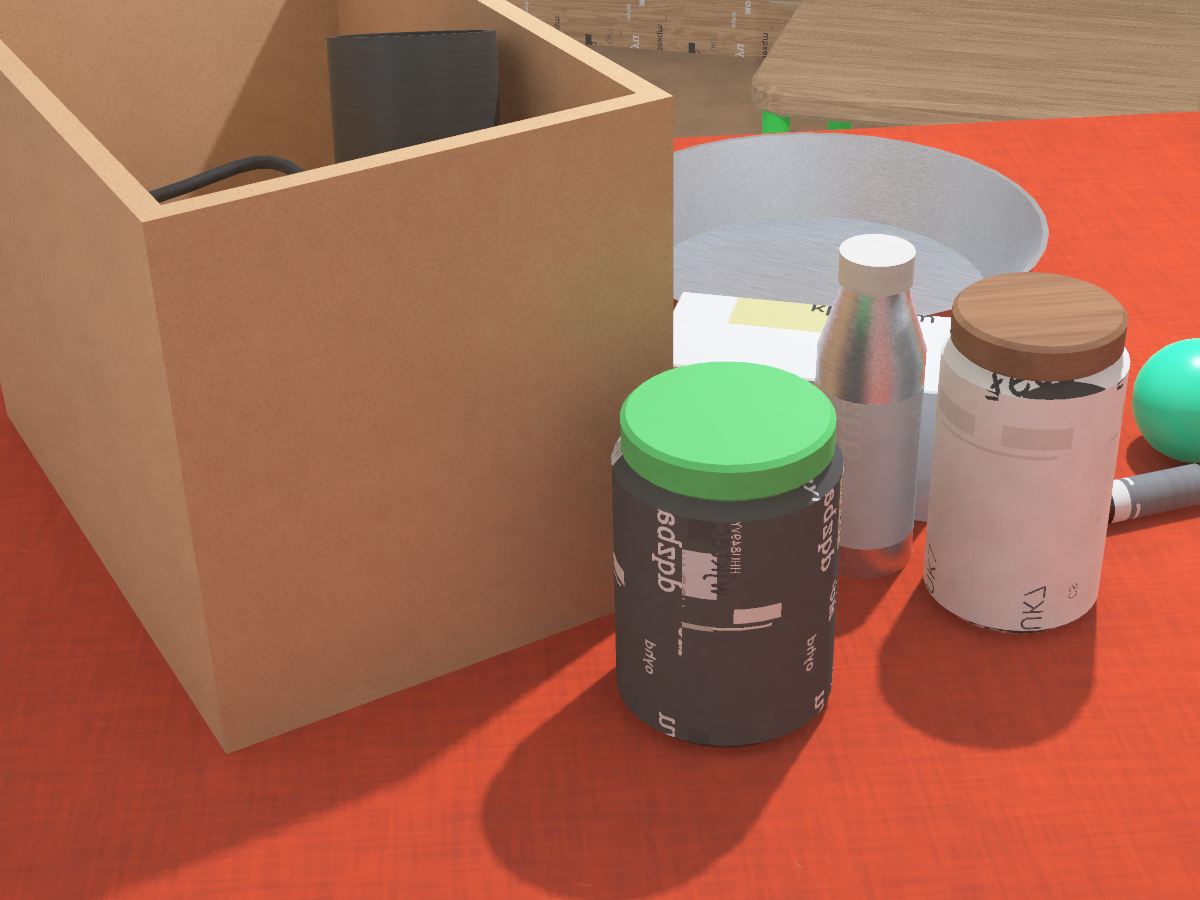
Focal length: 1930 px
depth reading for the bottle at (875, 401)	0.772 m
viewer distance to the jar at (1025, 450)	0.731 m
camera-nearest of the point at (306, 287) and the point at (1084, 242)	the point at (306, 287)
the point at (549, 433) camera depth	0.740 m
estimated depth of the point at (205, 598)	0.692 m
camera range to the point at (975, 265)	1.060 m
